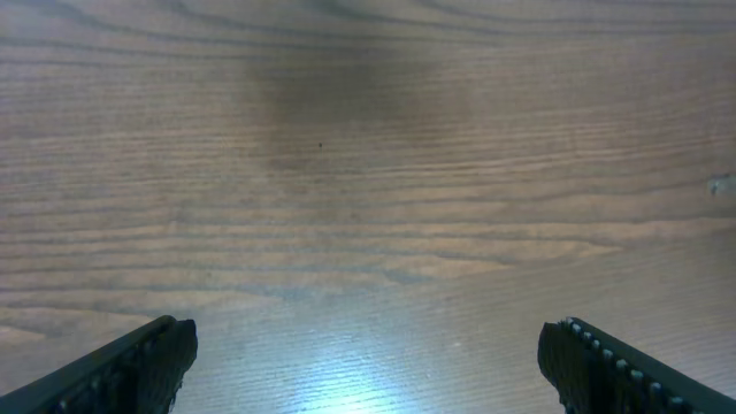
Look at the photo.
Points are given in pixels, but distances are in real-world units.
The straight-line distance between pixel 699,328 and pixel 659,183 is 13 centimetres.
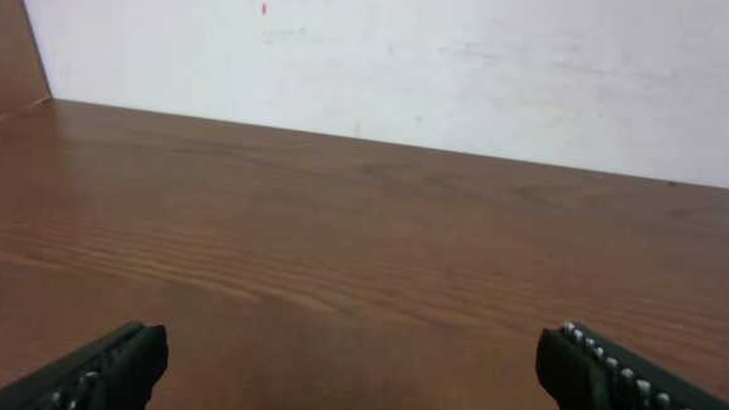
The straight-line distance between pixel 698,185 and pixel 63,339 is 79 centimetres.
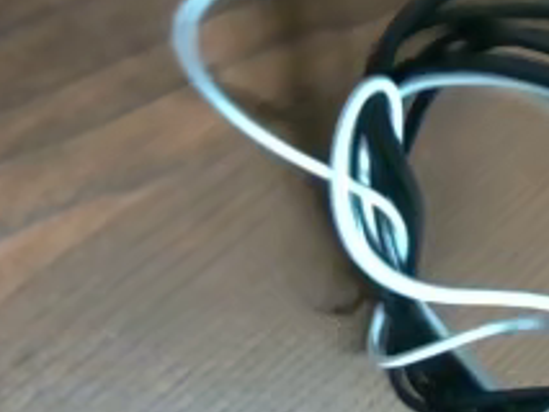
The straight-line distance between pixel 449,230 and pixel 465,124 is 4 centimetres.
